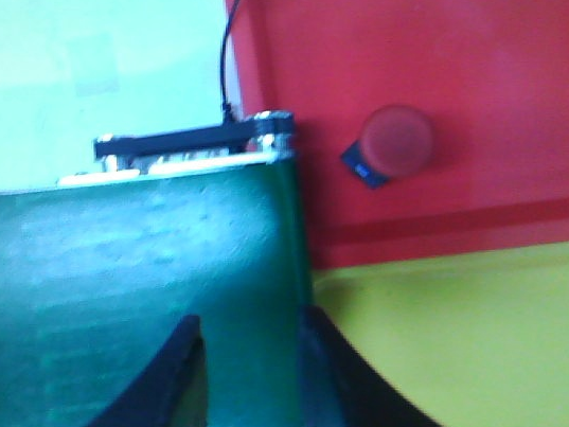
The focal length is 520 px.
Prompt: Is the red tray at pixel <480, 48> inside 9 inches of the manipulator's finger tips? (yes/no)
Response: No

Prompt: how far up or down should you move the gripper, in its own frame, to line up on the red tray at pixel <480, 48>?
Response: Up by 2.0 inches

